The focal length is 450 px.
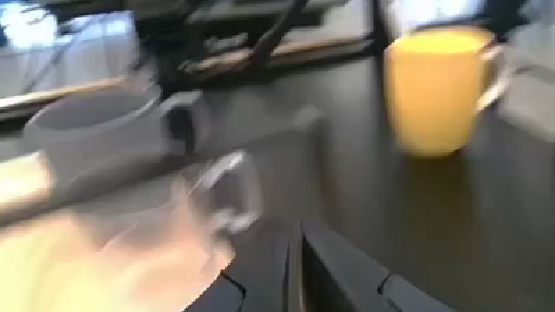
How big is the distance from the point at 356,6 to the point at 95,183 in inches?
30.36

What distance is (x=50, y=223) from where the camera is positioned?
0.35 metres

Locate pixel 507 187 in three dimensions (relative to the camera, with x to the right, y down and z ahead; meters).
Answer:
(0.199, 0.027, 0.403)

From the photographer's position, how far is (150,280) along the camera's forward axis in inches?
10.60

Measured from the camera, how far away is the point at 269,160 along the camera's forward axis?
494 millimetres

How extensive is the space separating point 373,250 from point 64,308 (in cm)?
21.6

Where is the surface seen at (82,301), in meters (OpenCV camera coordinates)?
(-0.114, 0.085, 0.256)

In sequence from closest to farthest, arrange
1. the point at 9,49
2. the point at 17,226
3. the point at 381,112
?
the point at 17,226 → the point at 381,112 → the point at 9,49

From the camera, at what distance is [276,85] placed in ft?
2.33

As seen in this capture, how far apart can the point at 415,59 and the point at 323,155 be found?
139 millimetres

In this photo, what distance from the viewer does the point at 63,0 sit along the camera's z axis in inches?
43.66

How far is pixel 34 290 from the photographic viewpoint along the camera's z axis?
270 millimetres

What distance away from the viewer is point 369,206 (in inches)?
15.62

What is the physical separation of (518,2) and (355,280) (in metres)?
0.91

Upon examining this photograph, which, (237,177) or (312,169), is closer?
(237,177)

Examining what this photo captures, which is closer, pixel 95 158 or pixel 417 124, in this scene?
pixel 95 158

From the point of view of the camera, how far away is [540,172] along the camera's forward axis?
0.42 meters

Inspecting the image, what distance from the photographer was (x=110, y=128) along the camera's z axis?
0.27 meters

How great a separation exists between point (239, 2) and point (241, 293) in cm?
101.6

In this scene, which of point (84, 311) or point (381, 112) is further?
point (381, 112)

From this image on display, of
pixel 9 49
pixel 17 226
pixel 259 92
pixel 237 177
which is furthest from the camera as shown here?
pixel 9 49

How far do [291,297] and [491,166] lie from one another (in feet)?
0.82

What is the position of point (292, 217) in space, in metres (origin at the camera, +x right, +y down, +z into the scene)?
(0.013, 0.053, 0.390)
